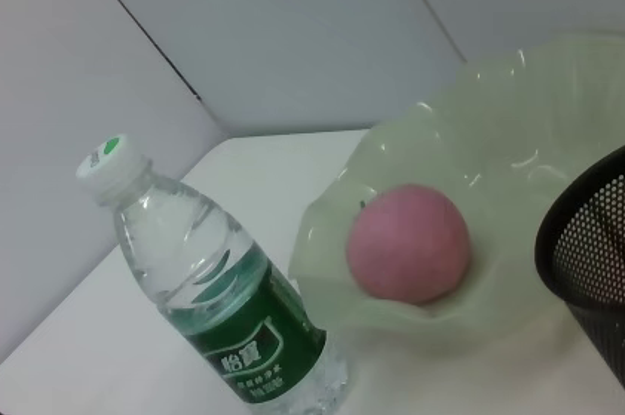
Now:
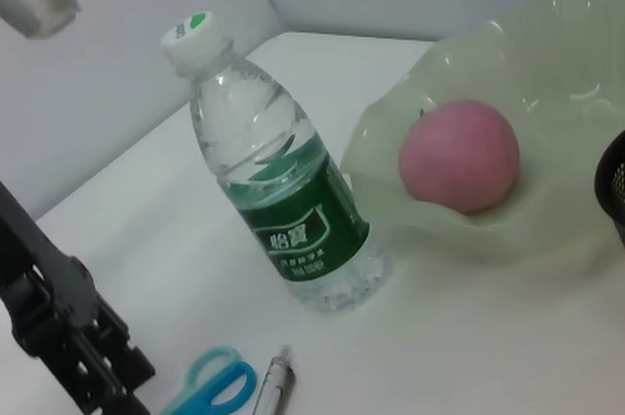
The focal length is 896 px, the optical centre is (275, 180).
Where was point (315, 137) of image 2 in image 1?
[254, 247]
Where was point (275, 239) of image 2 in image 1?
[227, 361]
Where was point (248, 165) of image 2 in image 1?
[188, 287]
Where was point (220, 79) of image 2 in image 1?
[144, 202]
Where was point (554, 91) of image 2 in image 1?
[493, 162]
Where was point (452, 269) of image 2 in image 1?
[418, 364]
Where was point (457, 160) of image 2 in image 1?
[405, 249]
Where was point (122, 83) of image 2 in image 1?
[64, 215]
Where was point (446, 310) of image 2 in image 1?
[418, 411]
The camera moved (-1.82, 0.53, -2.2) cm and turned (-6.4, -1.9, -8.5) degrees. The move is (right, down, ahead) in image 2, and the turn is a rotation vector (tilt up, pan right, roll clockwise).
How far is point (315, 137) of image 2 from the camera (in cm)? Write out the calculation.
In image 1: (254, 247)
Lens distortion: small
Without the rotation = (254, 247) rotated by (6.4, 1.9, 8.5) degrees = (281, 145)
Shift in x = 281 − 315 = -34 px
Pixels from centre = 281 − 275 = 6 px
Depth = (focal length × move right − pixels from centre × move ahead) / shift = (896 × (-1.82) − 6 × (-2.2)) / (-34) = (-1630.72 − (-13.2)) / (-34) = -1617.52 / (-34) = 47.6 cm
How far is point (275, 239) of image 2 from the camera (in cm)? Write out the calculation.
In image 1: (227, 361)
Lens distortion: small
Without the rotation = (227, 361) rotated by (6.4, 1.9, 8.5) degrees = (239, 252)
Shift in x = 239 − 275 = -36 px
Pixels from centre = 239 − 275 = -36 px
Depth = (focal length × move right − pixels from centre × move ahead) / shift = (896 × (-1.82) − (-36) × (-2.2)) / (-36) = (-1630.72 − 79.2) / (-36) = -1709.92 / (-36) = 47.5 cm
